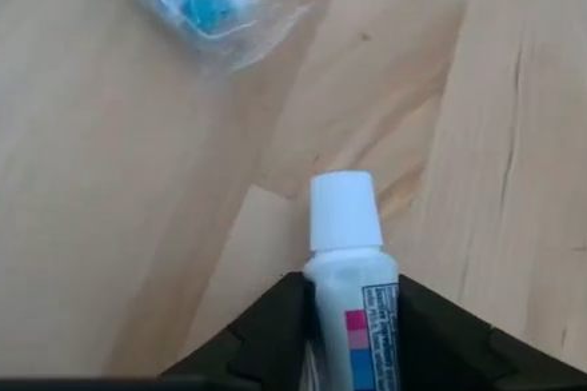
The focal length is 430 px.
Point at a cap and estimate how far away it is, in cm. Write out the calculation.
Position in the image: (344, 208)
Opposite edges: (310, 213), (377, 207)
Size in pixels = sqrt((377 - 310)^2 + (213 - 207)^2) = 67 px
Physical size: about 1.6 cm
Depth = focal length * physical size / size in pixels = 430 * 1.6 / 67 = 10.3 cm
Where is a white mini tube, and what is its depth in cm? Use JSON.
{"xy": [352, 272], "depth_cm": 9.1}
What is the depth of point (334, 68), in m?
0.127
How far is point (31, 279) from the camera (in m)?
0.093
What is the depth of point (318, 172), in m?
0.119
